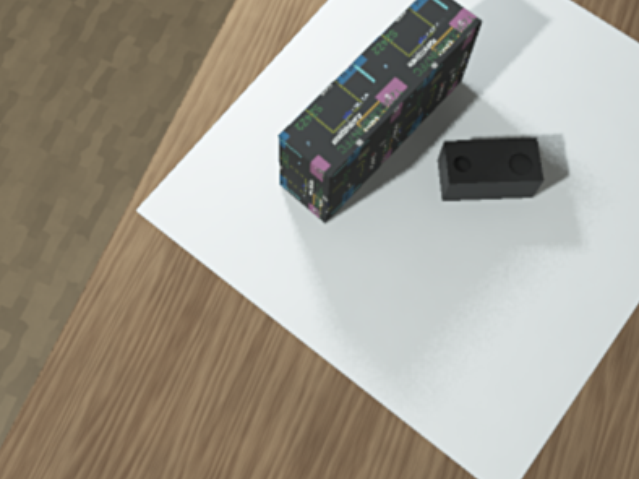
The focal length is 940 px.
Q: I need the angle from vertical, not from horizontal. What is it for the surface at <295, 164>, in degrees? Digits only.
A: 0
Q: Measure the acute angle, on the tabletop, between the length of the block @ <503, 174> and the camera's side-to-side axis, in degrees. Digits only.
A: 3
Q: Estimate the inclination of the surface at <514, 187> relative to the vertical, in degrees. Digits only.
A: 2
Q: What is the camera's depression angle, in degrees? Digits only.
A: 71
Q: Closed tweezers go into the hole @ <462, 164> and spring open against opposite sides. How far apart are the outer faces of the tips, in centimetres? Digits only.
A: 1.5
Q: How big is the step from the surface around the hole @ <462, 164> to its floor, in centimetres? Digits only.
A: 0.8
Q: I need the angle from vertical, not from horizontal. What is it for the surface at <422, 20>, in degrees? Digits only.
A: 90
